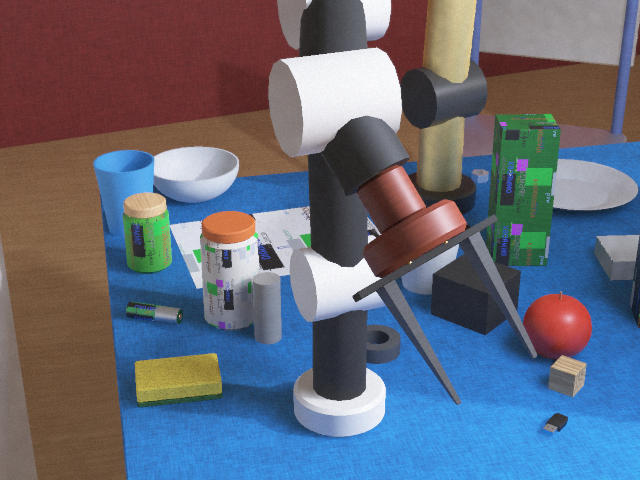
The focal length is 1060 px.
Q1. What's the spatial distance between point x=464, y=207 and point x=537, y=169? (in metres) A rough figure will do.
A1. 0.2

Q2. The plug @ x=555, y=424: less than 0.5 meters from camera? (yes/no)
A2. no

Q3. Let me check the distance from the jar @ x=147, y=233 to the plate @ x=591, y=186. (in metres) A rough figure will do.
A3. 0.7

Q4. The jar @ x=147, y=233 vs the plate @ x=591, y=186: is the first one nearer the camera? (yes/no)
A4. yes

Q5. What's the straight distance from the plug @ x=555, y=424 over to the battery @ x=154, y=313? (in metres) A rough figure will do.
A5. 0.5

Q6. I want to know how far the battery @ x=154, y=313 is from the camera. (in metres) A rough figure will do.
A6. 1.3

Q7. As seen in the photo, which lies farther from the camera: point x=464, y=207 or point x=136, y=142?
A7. point x=136, y=142

